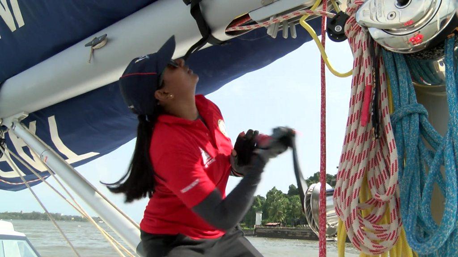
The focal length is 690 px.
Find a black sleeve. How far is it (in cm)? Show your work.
Location: (232, 201)
Endpoints: (209, 223), (265, 164)
Span in the image = sqrt((265 - 209)^2 + (223 - 164)^2) = 81 px
True span ≈ 23.7 cm
Distance from the camera = focal length * true span / span in the image = 690 * 23.7 / 81 = 201.9 cm
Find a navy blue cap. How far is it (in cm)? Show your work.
Location: (146, 79)
Endpoints: (130, 108), (172, 36)
Span in the image = sqrt((172 - 130)^2 + (108 - 36)^2) = 83 px
True span ≈ 26.7 cm
Distance from the camera = focal length * true span / span in the image = 690 * 26.7 / 83 = 222.0 cm
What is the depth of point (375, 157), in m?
1.75
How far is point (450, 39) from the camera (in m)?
1.69
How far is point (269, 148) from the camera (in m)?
2.07
